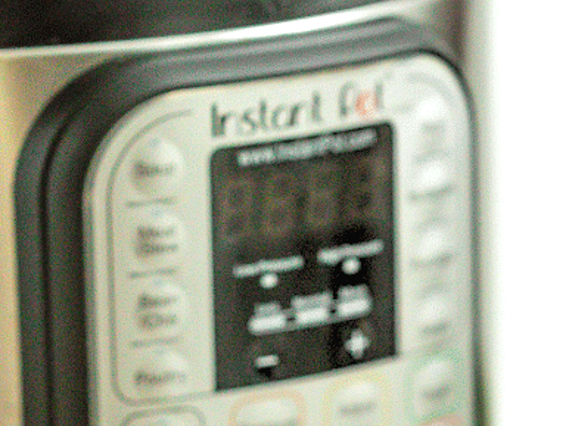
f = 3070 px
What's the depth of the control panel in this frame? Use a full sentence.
The depth at the control panel is 736 millimetres.

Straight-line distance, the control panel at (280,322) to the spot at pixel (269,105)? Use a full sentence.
The straight-line distance between the control panel at (280,322) and the spot at pixel (269,105) is 53 millimetres.

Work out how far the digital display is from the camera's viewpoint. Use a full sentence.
The digital display has a depth from the camera of 735 millimetres.

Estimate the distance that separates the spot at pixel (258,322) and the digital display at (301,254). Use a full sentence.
From the spot at pixel (258,322) to the digital display at (301,254) it is 20 millimetres.

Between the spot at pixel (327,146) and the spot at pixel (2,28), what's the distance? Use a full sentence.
The spot at pixel (327,146) and the spot at pixel (2,28) are 85 millimetres apart.

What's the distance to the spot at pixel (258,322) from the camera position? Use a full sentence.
The spot at pixel (258,322) appears at a camera distance of 732 millimetres.

